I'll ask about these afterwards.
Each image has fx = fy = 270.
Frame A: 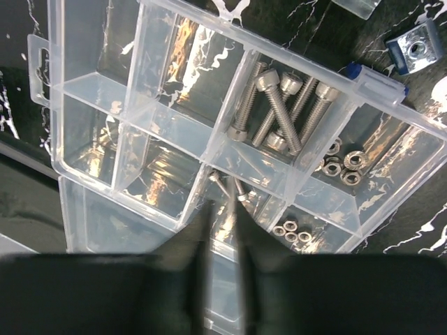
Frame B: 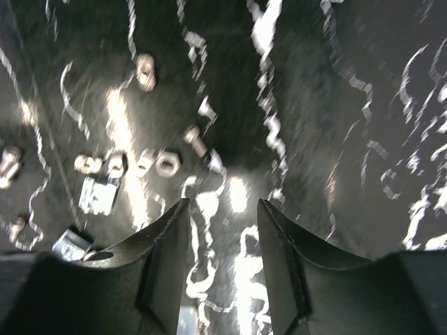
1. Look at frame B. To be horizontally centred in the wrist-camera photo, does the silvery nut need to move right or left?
Right
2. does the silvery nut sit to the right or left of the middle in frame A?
Right
